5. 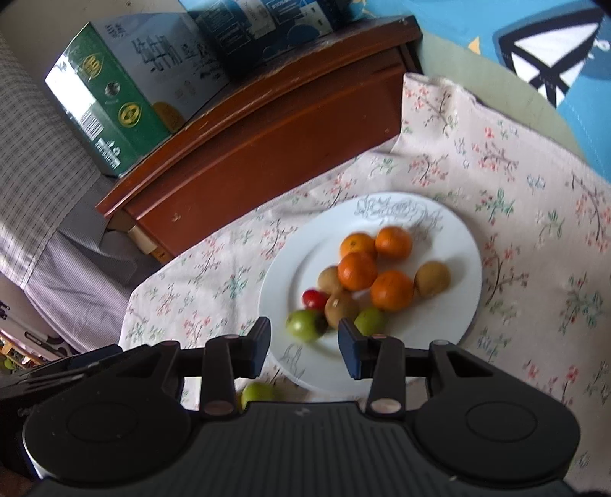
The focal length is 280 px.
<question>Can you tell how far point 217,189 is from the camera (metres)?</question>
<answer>0.369 m</answer>
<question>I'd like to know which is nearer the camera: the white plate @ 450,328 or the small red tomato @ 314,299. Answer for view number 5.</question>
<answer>the white plate</answer>
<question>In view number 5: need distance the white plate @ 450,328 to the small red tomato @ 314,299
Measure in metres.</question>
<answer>0.115 m</answer>
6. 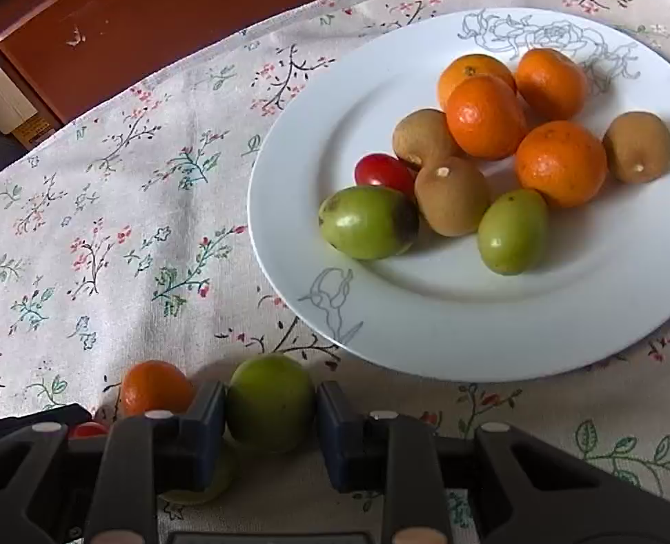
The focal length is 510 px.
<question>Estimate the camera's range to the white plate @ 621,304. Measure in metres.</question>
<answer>0.144 m</answer>
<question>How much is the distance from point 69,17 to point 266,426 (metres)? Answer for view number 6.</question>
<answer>0.317 m</answer>
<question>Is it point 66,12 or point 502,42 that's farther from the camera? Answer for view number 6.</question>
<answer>point 66,12</answer>
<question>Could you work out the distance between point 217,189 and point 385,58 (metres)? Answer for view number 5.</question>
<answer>0.275 m</answer>
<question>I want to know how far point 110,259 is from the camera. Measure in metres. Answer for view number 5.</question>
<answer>0.531 m</answer>
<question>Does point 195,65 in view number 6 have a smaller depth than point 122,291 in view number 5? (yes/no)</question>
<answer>yes</answer>
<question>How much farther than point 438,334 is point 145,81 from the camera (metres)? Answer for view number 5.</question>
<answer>0.077 m</answer>
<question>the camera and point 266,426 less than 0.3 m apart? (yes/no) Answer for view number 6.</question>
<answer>yes</answer>
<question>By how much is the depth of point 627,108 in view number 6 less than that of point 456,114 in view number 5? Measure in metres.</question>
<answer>0.056 m</answer>
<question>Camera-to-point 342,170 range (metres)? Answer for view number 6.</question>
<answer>0.228 m</answer>
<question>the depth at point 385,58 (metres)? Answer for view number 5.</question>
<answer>0.264 m</answer>
